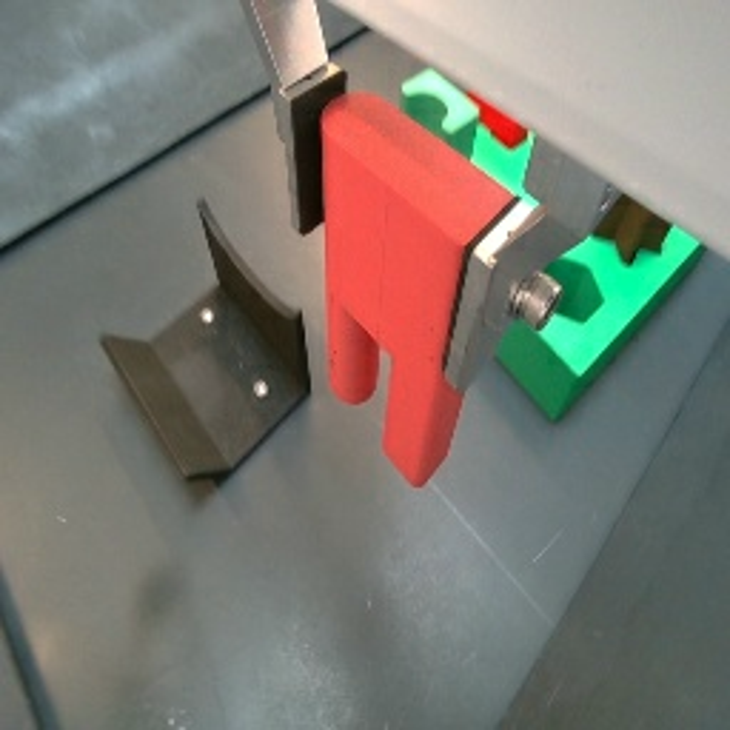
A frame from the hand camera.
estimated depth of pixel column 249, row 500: 31.8 centimeters
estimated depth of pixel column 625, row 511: 30.3 centimeters
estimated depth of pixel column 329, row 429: 34.3 centimeters
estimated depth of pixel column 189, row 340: 37.0 centimeters
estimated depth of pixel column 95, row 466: 32.9 centimeters
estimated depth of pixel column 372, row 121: 14.2 centimeters
